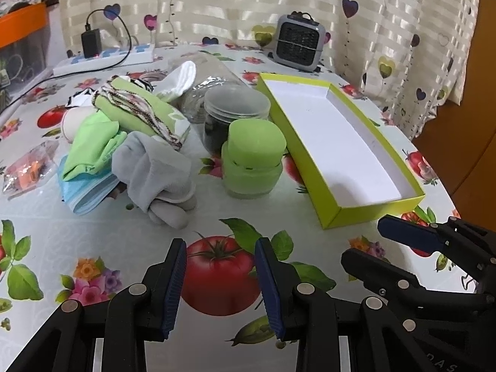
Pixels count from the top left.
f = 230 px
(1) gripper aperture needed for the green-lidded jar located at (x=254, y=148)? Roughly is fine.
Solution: Approx. 51 millimetres
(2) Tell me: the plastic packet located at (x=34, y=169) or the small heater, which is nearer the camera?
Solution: The plastic packet
